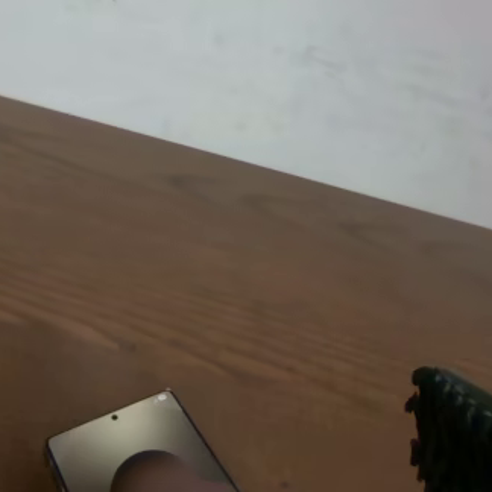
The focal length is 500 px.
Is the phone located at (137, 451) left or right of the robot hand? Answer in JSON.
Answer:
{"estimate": "left"}
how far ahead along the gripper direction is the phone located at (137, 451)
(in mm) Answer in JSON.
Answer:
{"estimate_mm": 102}
